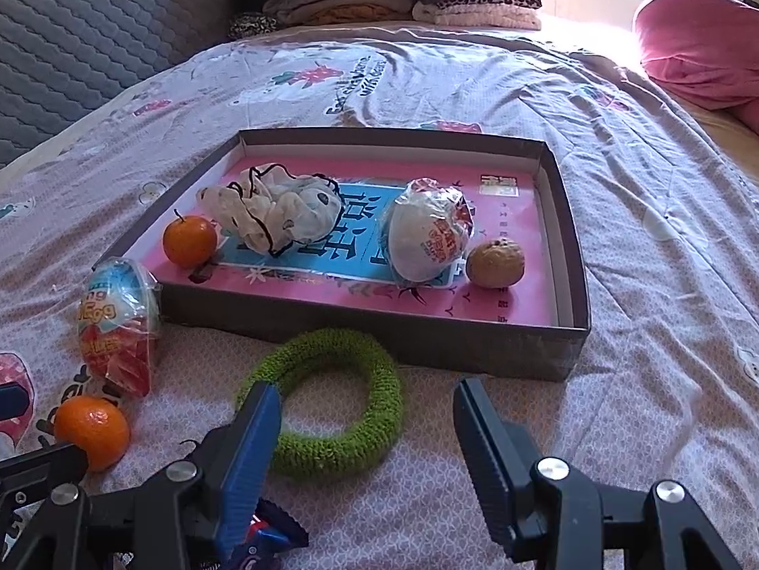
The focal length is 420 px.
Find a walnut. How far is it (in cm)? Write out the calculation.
Position in the image: (495, 263)
Opposite edges: (466, 263), (524, 263)
Span in the image = 524 - 466 = 58 px
Real span: about 3.3 cm
Depth = focal length * real span / span in the image = 420 * 3.3 / 58 = 23.9 cm
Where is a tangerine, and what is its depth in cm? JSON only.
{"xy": [94, 424], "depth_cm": 15.5}
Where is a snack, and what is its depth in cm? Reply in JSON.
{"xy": [117, 312], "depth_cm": 18.4}
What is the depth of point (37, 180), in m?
0.424
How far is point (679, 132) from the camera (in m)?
0.394
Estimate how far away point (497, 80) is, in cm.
53.0
